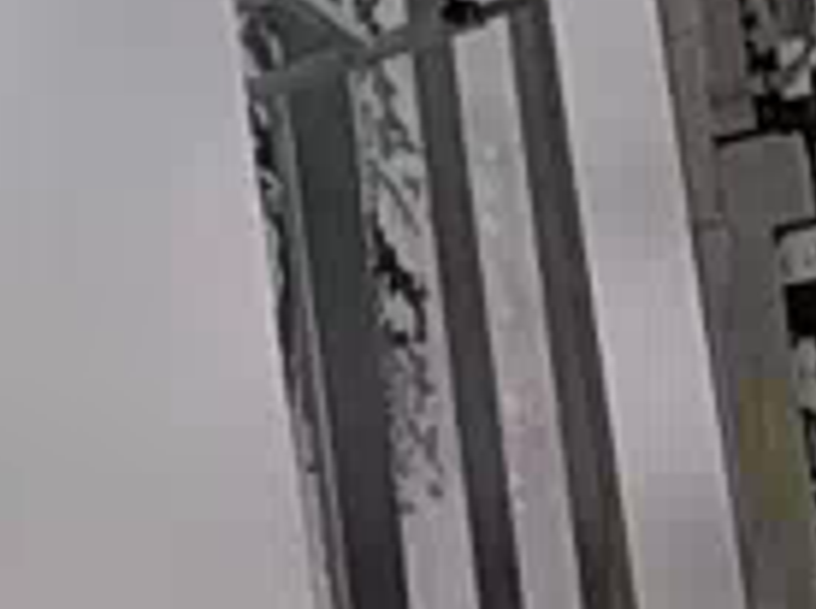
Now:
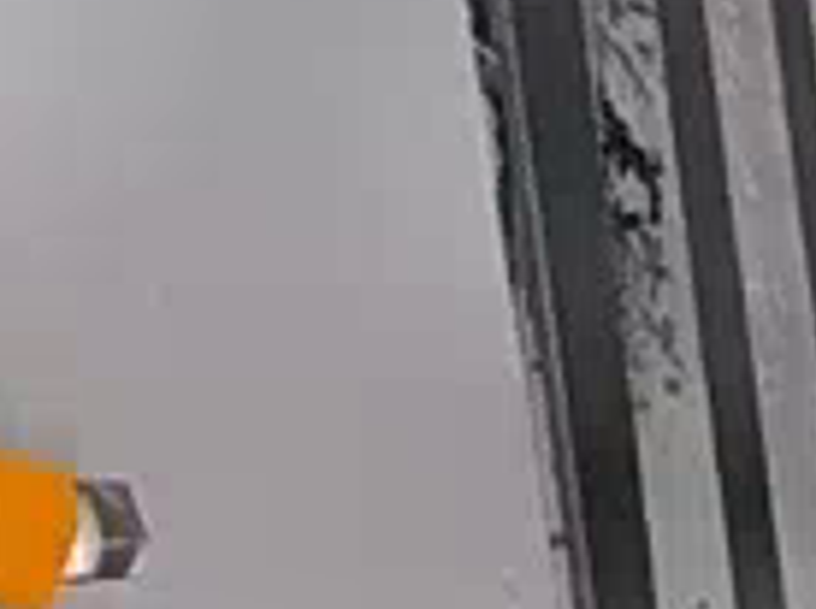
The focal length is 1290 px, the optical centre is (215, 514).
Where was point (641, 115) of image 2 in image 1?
[409, 242]
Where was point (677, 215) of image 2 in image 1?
[440, 336]
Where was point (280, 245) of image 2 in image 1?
[113, 374]
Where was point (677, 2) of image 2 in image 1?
[440, 149]
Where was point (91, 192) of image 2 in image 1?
out of view
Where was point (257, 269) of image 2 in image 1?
[95, 393]
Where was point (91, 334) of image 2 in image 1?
out of view
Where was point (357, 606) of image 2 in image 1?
out of view
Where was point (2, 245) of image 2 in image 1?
out of view
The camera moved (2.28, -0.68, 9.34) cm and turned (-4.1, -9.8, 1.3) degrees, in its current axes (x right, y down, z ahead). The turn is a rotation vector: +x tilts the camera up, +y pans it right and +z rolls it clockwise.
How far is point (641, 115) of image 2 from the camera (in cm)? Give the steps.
Match in image 1: (409, 242)
Lens distortion: small
Without the rotation = (409, 242) rotated by (4.1, 9.8, -1.3) degrees = (641, 123)
Shift in y = 123 - 115 = 8 px, too small to triangulate
Depth ~ 265.3 cm
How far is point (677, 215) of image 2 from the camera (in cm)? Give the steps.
Match in image 1: (440, 336)
Lens distortion: small
Without the rotation = (440, 336) rotated by (4.1, 9.8, -1.3) degrees = (676, 222)
Shift in y = 222 - 215 = 7 px, too small to triangulate
Depth ~ 274.2 cm
